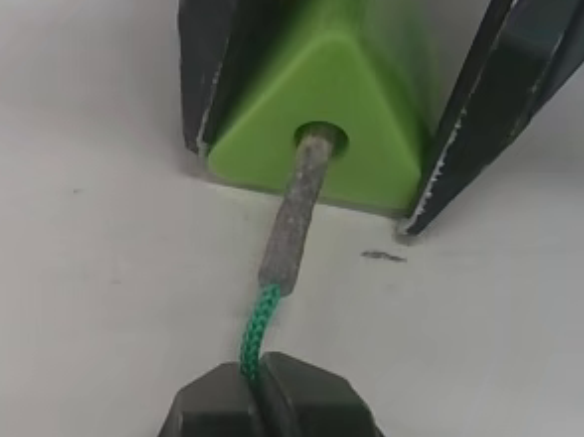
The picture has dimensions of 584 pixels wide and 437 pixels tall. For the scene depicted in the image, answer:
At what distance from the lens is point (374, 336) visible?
0.350 ft

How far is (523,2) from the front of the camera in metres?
0.102

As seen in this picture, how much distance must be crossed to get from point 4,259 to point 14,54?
40mm

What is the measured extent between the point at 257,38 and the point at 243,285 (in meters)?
0.034

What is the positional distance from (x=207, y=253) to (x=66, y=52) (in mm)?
46

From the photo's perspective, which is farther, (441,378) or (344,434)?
(441,378)

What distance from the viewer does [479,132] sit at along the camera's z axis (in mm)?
106

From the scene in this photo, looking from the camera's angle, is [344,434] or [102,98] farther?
[102,98]

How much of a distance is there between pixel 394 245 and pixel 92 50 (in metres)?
0.059

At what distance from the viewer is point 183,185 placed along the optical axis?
0.117 m

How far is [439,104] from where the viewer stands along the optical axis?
0.129 m

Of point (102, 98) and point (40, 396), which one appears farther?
point (102, 98)

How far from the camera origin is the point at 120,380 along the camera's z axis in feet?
0.318

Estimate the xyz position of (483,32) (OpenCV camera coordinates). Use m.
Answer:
(0.024, -0.023, 0.107)

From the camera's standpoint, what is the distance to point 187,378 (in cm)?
9.8

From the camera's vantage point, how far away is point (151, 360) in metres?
0.099

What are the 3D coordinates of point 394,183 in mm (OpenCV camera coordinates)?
(14, -5, 115)
